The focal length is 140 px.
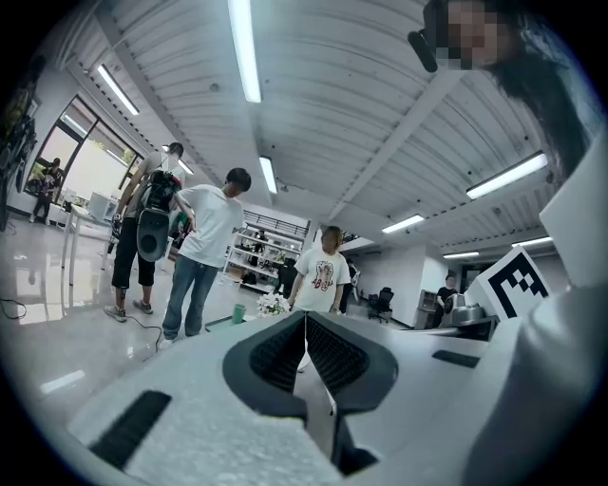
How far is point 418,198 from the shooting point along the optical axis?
2322mm

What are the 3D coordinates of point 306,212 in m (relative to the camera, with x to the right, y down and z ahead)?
(0.098, -0.938, 4.558)

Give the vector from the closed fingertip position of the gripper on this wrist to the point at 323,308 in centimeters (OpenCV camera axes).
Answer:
(18.9, 61.2, 121.0)

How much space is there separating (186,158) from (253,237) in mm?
2773

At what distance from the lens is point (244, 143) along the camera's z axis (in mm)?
2272

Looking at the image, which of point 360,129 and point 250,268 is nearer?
point 360,129

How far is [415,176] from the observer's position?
73.13 inches

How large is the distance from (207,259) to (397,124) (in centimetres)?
241.7

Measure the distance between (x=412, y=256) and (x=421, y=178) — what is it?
10.441 feet

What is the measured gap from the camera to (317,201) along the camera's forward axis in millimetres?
3808

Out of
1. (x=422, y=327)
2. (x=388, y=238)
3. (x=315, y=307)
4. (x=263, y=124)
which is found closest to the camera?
(x=315, y=307)

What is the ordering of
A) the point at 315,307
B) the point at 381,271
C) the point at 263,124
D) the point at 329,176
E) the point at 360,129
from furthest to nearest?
the point at 381,271 → the point at 329,176 → the point at 263,124 → the point at 360,129 → the point at 315,307

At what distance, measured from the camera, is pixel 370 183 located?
2462 millimetres

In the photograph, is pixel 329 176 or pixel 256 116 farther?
pixel 329 176

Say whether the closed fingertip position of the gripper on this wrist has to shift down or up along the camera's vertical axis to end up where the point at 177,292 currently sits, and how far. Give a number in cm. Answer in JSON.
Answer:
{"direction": "down", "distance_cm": 34.5}

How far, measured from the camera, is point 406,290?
12.876 ft

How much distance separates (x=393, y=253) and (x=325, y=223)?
9.264 ft

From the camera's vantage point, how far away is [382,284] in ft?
15.818

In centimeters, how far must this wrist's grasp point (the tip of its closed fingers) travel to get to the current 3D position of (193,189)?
125.7

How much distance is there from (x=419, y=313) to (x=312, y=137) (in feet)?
17.144

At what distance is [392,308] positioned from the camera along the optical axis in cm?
412.4

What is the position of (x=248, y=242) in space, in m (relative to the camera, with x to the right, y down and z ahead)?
(-1.633, 0.040, 4.113)

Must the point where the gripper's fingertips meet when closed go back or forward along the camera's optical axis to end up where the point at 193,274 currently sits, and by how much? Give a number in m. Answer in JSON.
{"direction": "forward", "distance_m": 0.838}

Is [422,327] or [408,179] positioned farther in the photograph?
[422,327]

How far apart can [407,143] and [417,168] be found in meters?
0.508

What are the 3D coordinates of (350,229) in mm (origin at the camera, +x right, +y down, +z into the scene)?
(1528, -392, 4557)

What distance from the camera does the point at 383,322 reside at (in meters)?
3.735
